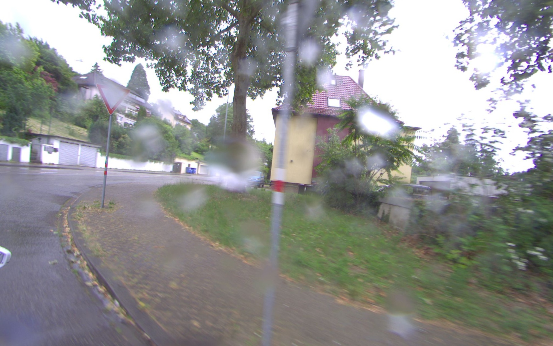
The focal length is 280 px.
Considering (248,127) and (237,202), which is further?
(248,127)

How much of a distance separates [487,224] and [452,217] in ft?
2.36

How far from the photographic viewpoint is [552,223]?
13.6 ft

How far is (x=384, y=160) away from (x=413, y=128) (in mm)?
2068

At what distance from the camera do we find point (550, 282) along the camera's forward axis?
470cm

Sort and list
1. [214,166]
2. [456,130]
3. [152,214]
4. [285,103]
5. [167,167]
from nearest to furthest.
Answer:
[285,103] → [456,130] → [152,214] → [167,167] → [214,166]

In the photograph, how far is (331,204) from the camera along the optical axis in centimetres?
1409

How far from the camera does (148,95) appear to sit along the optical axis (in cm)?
789

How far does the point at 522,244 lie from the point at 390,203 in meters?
5.02

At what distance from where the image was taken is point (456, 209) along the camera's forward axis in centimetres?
569

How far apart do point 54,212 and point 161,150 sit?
41.3 metres

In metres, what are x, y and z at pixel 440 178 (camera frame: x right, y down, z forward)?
(12.15, -0.14, 21.17)

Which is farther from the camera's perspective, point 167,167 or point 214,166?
point 214,166

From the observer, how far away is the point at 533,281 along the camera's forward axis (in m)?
4.75

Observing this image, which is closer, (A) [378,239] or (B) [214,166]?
(A) [378,239]

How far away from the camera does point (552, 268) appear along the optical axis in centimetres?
478

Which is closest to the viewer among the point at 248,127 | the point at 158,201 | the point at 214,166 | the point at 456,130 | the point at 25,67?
the point at 456,130

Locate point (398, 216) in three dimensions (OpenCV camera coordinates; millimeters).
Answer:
(3674, 1038, 8654)

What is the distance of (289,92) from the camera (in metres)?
2.44

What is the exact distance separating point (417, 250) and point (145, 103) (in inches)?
305

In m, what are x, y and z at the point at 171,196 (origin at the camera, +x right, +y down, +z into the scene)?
(-3.93, 0.56, 10.50)

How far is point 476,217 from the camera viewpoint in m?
4.74

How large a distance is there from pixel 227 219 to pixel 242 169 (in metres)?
4.46
